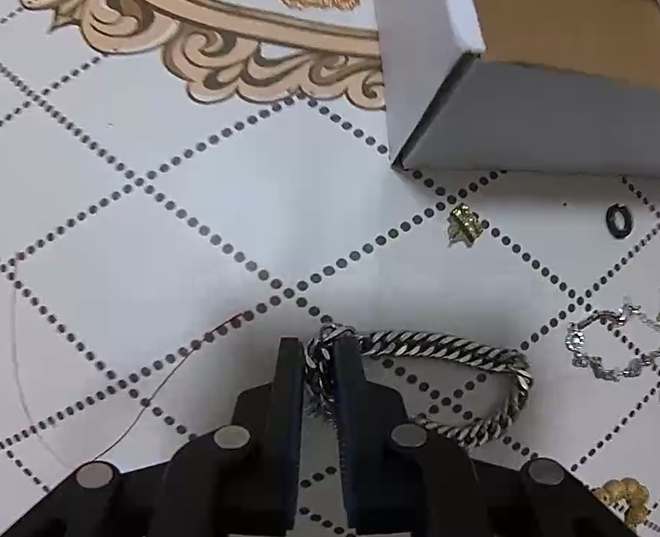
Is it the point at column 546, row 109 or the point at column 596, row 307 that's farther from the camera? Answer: The point at column 596, row 307
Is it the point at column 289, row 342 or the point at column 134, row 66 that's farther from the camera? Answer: The point at column 134, row 66
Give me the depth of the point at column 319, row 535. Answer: ~133 mm
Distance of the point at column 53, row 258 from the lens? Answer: ~134 mm
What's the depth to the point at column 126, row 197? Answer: ~139 mm
